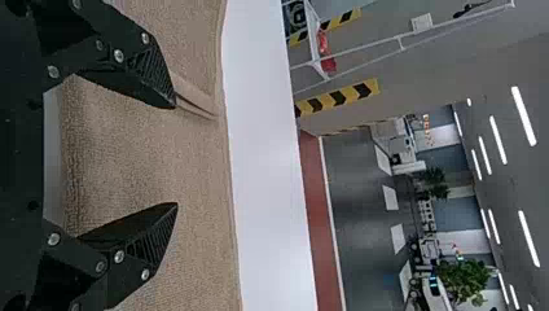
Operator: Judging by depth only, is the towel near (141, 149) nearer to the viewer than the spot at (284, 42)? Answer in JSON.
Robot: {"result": true}
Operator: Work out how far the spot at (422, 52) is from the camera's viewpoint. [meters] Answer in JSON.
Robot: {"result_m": 1.889}
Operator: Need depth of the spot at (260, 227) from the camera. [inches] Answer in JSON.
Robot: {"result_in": 14.0}
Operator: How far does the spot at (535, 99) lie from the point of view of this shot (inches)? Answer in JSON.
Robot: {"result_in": 176.8}
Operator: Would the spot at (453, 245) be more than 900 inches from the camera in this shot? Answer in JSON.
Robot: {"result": false}
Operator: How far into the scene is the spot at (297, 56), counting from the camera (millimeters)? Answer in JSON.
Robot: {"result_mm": 2379}
